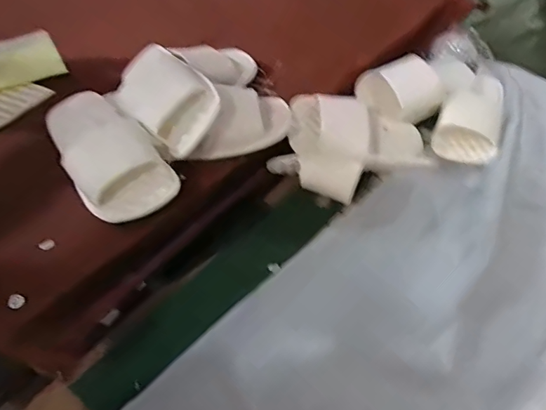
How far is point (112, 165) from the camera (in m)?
0.54
